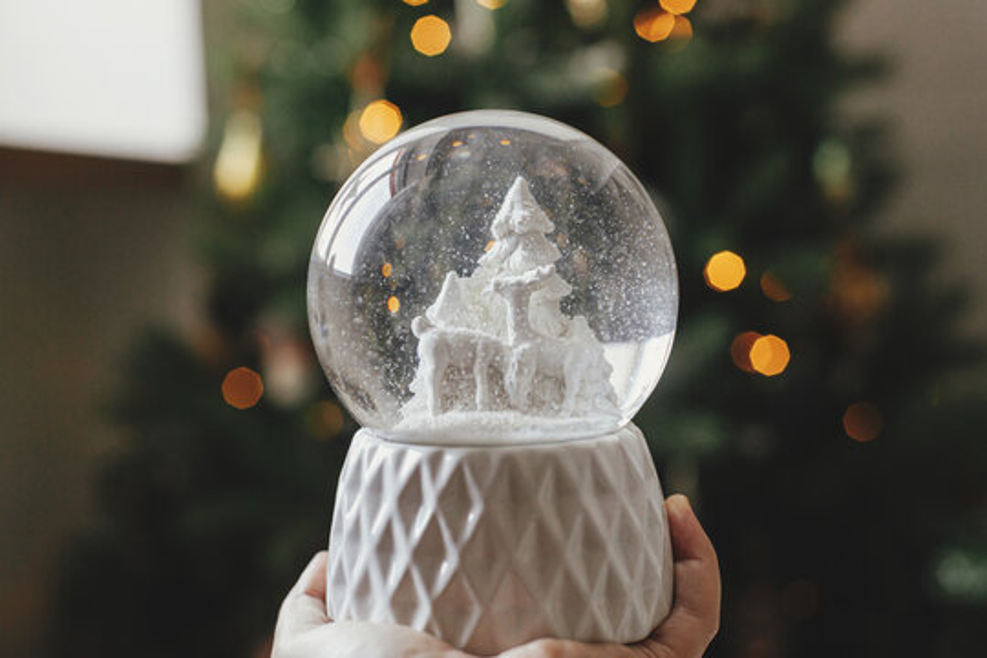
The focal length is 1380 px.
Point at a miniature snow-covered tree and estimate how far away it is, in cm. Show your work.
Pixel: (509, 337)
Edges: (496, 424), (527, 183)
Span in the image = √((527 - 496)² + (424 - 183)²) = 243 px
True span ≈ 6.4 cm
Distance from the camera = focal length · true span / span in the image = 1380 · 6.4 / 243 = 36.3 cm
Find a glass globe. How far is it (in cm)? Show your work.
Pixel: (494, 284)
Edges: (307, 287), (677, 284)
Span in the image = √((677 - 307)² + (287 - 284)²) = 370 px
True span ≈ 9.9 cm
Distance from the camera = focal length · true span / span in the image = 1380 · 9.9 / 370 = 36.9 cm
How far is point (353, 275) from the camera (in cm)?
37.0
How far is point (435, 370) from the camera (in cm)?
35.7
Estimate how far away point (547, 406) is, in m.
0.360
